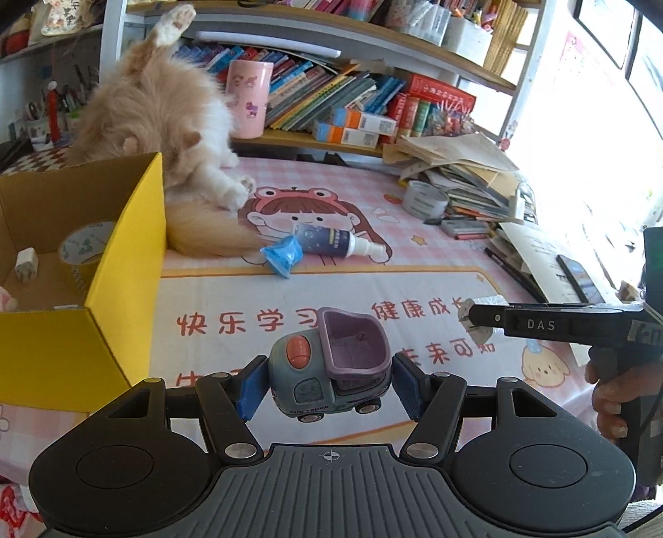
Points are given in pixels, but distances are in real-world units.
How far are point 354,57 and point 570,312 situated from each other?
2.471 ft

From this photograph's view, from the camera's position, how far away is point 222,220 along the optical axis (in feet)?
1.105

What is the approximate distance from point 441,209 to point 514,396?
0.485 metres

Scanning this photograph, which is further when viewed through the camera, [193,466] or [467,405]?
[467,405]

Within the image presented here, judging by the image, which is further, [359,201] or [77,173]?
[359,201]

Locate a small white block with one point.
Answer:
[26, 264]

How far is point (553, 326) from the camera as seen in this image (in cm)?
15.7

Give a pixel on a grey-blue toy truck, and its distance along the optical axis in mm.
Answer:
[327,368], 115 mm

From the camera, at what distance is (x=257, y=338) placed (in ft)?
0.872

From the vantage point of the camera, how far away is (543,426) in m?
0.059

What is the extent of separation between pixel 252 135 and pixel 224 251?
347 mm

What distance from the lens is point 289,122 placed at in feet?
2.059

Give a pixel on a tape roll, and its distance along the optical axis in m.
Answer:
(85,244), 0.261 m

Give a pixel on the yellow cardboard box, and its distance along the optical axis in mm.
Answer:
(124, 265), 167 mm

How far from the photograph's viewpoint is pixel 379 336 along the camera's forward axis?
0.133 m

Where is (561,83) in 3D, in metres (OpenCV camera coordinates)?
(0.957, -0.844, 0.818)

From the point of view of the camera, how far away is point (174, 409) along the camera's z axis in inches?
3.18

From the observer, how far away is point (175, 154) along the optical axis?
0.322 metres

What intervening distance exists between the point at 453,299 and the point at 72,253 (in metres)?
0.455

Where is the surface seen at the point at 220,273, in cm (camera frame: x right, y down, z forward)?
(-12.1, -1.2, 31.5)

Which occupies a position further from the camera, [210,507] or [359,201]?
[359,201]
